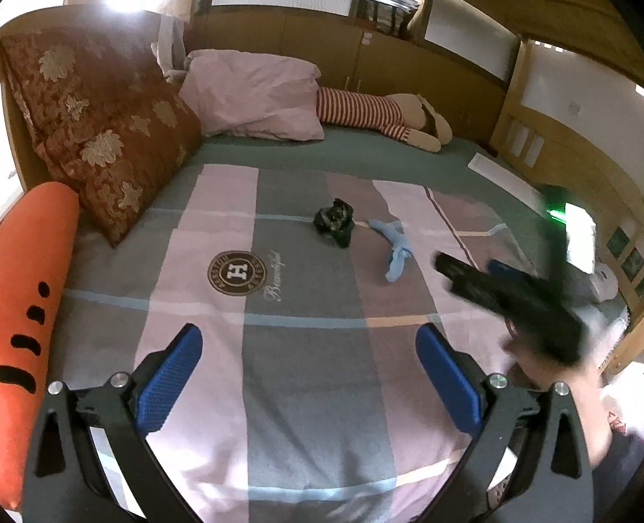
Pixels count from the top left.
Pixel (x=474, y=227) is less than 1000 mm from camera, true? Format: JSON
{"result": true}
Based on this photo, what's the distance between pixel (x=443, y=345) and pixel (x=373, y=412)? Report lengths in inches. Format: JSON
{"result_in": 7.8}
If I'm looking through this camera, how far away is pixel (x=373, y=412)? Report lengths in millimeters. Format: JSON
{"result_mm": 246}
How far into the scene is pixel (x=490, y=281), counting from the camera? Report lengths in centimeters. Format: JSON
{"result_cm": 15.9}
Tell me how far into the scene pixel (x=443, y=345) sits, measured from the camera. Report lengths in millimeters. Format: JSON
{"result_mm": 95}
